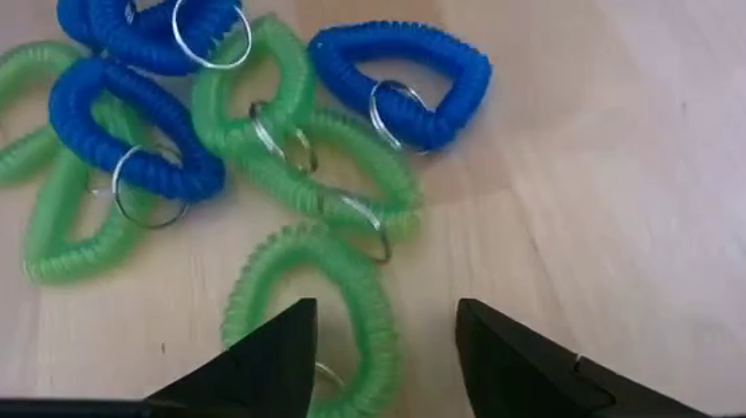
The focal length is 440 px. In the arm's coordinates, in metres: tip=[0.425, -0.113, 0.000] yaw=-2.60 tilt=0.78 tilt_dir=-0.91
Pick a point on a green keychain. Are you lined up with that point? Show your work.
Green keychain: pixel (376, 335)
Going straight down, the gripper lands at: (380, 321)
Error right in the picture ≈ -0.001 m
Error up in the picture ≈ -0.005 m
Picture right, in the arm's axes = (cos(yaw), sin(yaw)) = (cos(-2.60), sin(-2.60)) = (-0.857, -0.516)
Picture up, in the arm's axes = (-sin(yaw), cos(yaw)) = (0.516, -0.857)
Move = error right · picture right + error up · picture up = -0.001 · (-0.857, -0.516) + (-0.005) · (0.516, -0.857) = (-0.002, 0.005) m
New position = tip + move = (0.425, -0.113) + (-0.002, 0.005) = (0.423, -0.108) m
Distance to move = √((-0.002)² + 0.005²) = 0.005 m
Lined up (within 0.02 m)? 0.005 < 0.02, so yes
